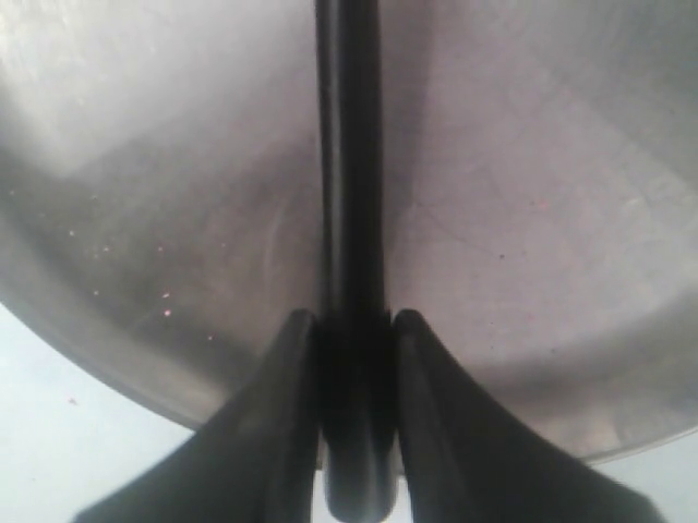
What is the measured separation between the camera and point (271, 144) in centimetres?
12.8

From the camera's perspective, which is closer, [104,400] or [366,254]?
[366,254]

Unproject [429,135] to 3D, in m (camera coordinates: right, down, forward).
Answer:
(0.020, -0.024, 0.129)

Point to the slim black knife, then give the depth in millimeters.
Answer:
[349,163], 117 millimeters

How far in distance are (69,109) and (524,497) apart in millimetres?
124

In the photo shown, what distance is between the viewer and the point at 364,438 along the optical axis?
0.404ft

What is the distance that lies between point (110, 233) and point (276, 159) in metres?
0.047

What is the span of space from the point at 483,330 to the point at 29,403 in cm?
14.3

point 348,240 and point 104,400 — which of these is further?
point 104,400

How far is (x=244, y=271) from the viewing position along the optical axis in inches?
5.44

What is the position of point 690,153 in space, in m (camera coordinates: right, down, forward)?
(0.082, -0.020, 0.130)

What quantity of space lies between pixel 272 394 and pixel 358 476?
4.7 centimetres

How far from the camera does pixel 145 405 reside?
0.146m

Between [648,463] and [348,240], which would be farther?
[648,463]

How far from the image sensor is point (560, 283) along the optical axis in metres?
0.138

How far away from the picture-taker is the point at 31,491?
0.596 feet

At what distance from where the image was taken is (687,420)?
14.1 centimetres

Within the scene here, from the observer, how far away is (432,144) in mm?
129
